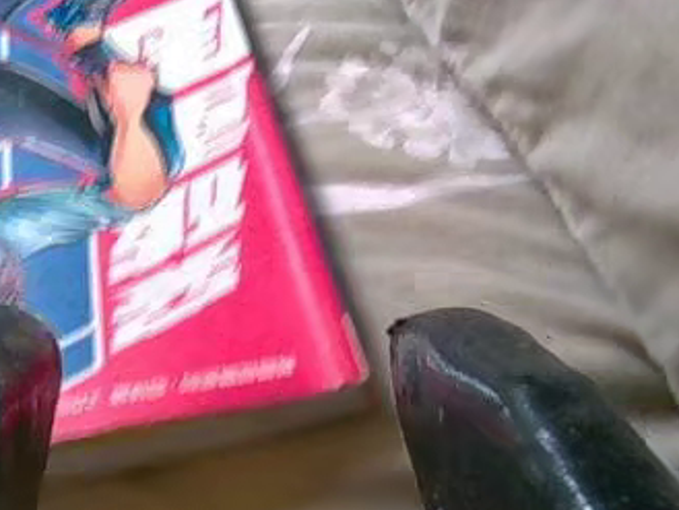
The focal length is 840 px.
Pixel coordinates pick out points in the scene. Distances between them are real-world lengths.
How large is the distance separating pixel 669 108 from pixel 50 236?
0.134 m

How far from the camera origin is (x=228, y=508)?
161mm

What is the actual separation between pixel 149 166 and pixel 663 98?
118mm

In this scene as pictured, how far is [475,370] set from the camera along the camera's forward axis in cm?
8.3

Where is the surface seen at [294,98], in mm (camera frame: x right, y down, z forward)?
(-14, -46, 244)

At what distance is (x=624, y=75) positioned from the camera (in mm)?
172

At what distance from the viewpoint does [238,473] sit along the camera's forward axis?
0.166 meters

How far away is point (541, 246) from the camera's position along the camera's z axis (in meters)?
0.203

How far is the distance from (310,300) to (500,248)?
0.050m

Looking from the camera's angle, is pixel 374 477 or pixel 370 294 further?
pixel 370 294

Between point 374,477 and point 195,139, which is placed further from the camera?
point 195,139

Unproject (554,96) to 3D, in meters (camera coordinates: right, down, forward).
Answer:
(0.046, -0.034, 0.191)

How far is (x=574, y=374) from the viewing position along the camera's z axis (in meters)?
0.080

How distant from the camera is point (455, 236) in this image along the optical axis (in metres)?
0.206

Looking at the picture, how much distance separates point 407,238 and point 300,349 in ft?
0.155

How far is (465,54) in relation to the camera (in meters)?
0.224

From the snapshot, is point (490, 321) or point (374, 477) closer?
point (490, 321)

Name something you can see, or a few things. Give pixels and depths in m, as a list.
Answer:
- comic book (3,203): 0.199 m
